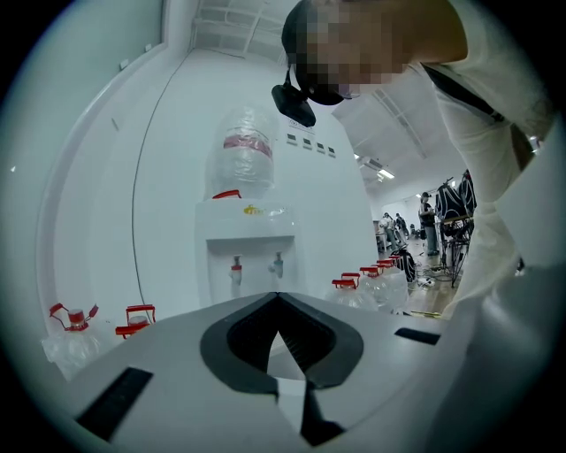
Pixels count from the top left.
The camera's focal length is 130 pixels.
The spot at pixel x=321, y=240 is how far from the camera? 0.819 m
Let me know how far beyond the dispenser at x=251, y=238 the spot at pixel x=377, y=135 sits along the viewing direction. 2.826 m
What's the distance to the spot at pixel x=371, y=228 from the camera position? 1.113 m
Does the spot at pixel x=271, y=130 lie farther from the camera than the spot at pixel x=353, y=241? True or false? false
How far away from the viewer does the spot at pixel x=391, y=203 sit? 5.704 m
